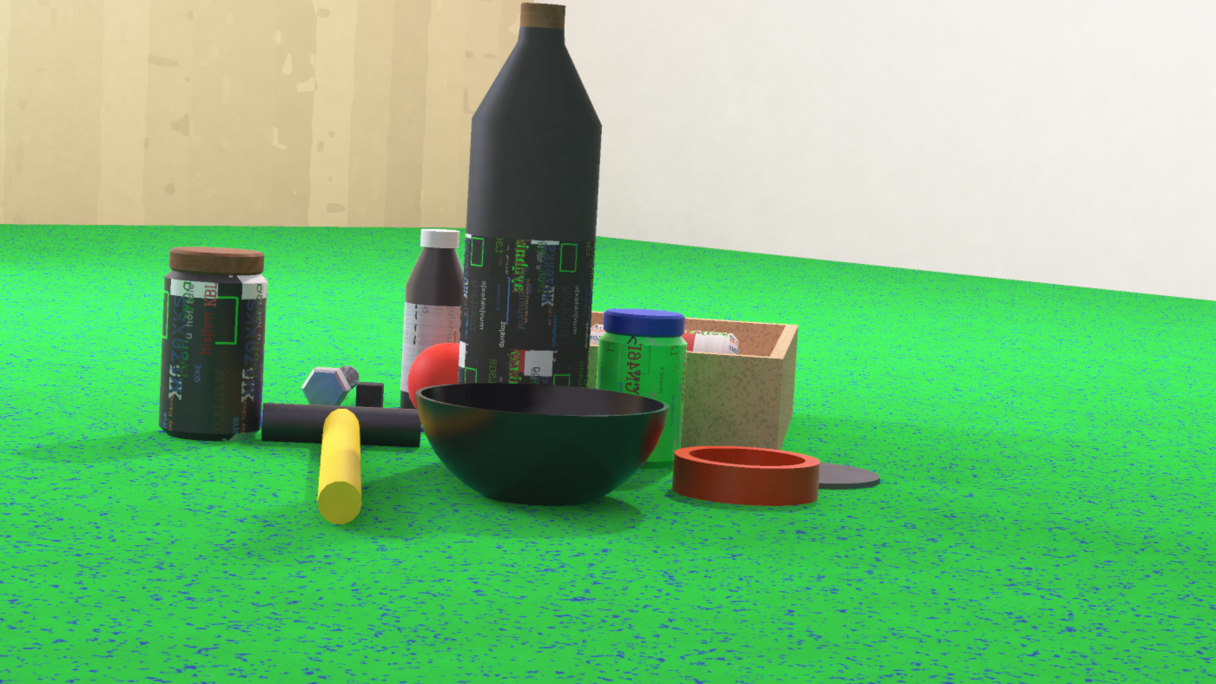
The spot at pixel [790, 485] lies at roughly 149 cm from the camera.
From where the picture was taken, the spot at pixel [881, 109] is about 427 cm away.
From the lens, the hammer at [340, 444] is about 147 cm away.
